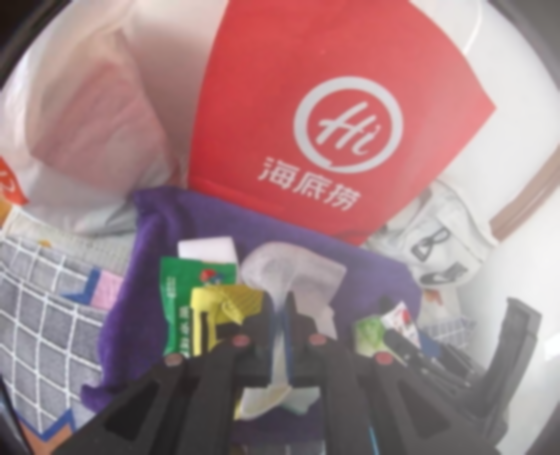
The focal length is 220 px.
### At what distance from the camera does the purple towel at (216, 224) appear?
Somewhere near 20.5 centimetres.

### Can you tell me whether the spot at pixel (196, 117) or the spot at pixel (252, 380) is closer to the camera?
The spot at pixel (252, 380) is closest.

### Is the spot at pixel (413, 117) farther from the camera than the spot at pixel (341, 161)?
no

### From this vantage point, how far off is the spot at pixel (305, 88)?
The depth is 11.5 centimetres.

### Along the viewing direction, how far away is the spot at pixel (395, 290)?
Somewhere near 27.0 centimetres.

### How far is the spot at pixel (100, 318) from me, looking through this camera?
The camera is 13.5 centimetres from the spot at pixel (100, 318).

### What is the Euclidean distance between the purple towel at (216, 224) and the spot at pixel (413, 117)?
20.0 centimetres or so.

